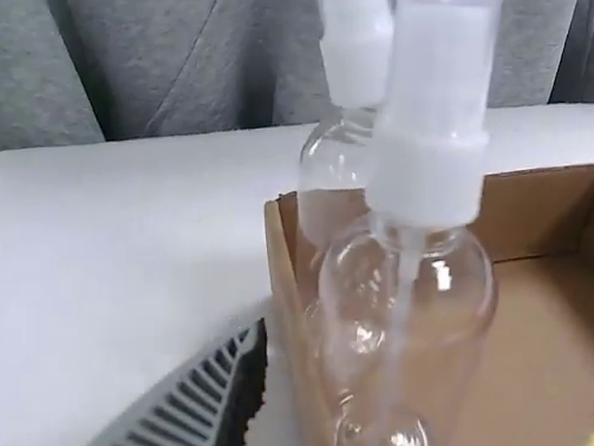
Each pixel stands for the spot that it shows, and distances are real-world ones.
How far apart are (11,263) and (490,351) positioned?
0.907 ft

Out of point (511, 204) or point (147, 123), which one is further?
point (147, 123)

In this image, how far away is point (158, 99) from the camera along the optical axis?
0.45 metres

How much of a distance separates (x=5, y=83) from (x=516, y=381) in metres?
0.41

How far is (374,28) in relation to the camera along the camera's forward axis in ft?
0.53

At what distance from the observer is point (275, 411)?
23.9 cm

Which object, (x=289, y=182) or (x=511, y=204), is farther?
(x=289, y=182)

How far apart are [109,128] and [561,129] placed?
0.38 meters

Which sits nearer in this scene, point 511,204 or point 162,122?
point 511,204

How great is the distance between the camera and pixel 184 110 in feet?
1.52

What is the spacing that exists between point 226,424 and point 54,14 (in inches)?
15.53

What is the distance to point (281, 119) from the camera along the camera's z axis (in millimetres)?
468

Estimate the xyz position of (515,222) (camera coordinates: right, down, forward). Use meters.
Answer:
(0.122, 0.000, 0.296)

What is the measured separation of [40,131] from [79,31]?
0.09 metres

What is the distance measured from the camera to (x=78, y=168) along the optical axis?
0.41 m

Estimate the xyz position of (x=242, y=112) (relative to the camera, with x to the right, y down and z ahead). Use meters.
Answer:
(-0.048, -0.097, 0.470)

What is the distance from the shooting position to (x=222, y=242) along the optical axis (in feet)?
1.09

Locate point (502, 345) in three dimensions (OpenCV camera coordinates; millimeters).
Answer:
(102, 61, 264)

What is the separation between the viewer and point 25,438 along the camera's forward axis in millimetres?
235

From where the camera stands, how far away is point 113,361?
264 millimetres

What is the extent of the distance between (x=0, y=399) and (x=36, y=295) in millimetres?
67
